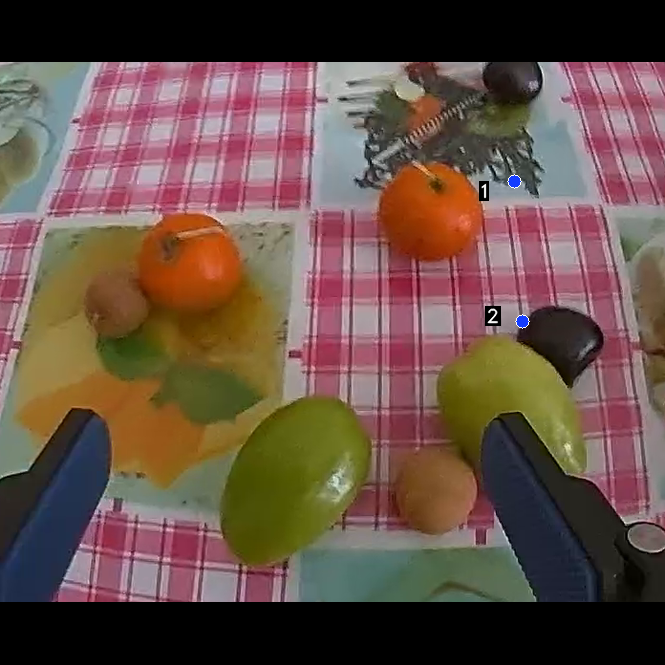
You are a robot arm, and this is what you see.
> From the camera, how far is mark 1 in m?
0.235 m
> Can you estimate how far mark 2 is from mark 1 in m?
0.064 m
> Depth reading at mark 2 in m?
0.211 m
